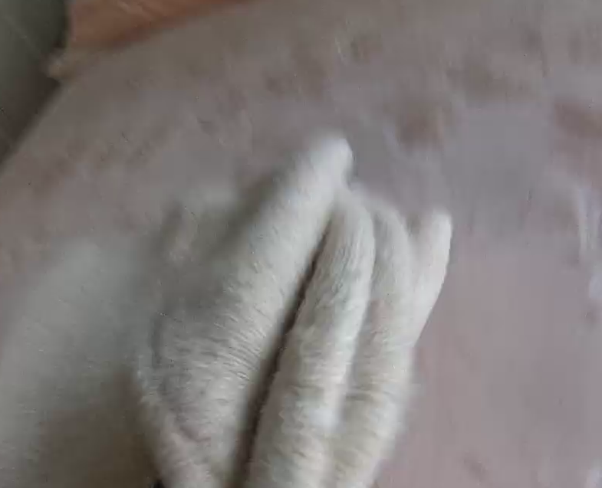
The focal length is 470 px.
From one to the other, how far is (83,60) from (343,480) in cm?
107.8

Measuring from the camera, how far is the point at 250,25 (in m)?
0.67

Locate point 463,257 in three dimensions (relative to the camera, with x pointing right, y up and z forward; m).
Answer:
(0.093, -0.005, 0.262)

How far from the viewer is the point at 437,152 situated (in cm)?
32.9

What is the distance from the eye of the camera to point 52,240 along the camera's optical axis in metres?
0.45

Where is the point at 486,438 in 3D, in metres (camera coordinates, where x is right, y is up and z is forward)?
(0.086, -0.083, 0.190)

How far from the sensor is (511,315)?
8.97 inches

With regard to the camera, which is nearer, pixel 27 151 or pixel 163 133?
pixel 163 133

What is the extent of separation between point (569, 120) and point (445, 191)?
4.90 inches

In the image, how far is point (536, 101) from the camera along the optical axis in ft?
1.10

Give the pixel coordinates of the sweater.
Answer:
(309, 331)

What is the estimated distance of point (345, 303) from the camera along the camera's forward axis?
0.420 feet

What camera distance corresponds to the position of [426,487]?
0.604 feet

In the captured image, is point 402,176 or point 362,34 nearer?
point 402,176

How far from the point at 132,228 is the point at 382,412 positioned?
0.34 m

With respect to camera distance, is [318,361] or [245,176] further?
[245,176]

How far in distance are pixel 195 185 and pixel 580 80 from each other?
0.35 meters

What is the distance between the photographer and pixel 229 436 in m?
0.10
